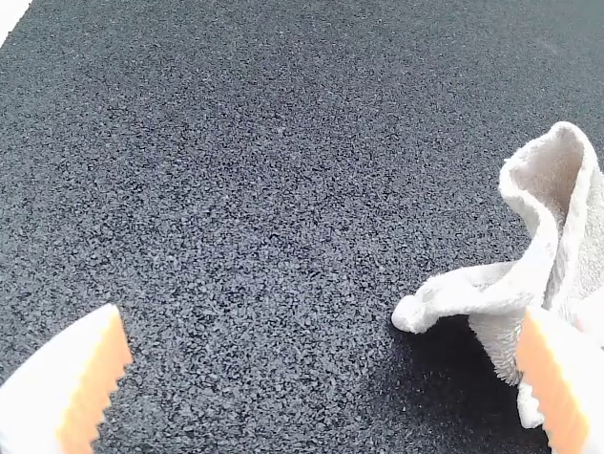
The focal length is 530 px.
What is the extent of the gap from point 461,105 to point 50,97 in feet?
0.743

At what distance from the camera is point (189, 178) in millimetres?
215

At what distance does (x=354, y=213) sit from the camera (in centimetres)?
22.2

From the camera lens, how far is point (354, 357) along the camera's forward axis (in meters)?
0.184

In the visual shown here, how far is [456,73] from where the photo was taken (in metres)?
0.304

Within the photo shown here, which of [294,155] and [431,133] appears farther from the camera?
[431,133]

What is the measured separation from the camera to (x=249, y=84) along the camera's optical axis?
25.6cm

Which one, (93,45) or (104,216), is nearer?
(104,216)

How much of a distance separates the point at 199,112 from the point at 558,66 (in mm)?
283

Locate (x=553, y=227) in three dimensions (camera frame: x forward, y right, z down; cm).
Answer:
(15.1, 8.0, 0.0)

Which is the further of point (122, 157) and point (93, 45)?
point (93, 45)

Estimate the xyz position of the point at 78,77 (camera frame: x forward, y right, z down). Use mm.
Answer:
(238, -117, -77)

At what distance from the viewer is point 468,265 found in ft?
0.718

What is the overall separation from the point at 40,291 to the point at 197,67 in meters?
0.143

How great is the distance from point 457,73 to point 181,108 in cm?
17.2

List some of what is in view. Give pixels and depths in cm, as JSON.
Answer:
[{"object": "towel", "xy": [535, 276], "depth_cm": 14.2}]

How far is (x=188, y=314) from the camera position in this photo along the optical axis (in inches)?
7.12

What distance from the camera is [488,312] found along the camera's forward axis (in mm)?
146
